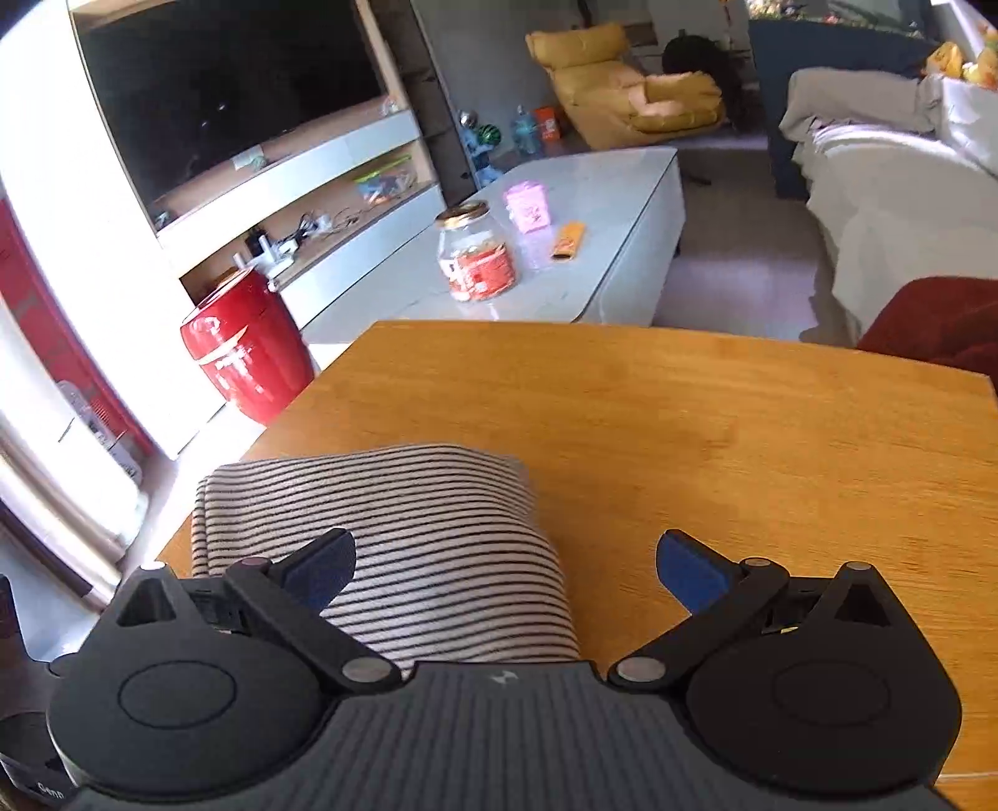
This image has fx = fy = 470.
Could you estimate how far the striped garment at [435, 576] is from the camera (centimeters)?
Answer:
15 cm
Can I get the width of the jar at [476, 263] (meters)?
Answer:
0.11 m
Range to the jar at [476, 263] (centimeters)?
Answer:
68 cm
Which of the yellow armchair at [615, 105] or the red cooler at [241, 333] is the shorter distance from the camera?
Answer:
The red cooler
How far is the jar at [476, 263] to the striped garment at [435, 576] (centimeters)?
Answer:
61 cm
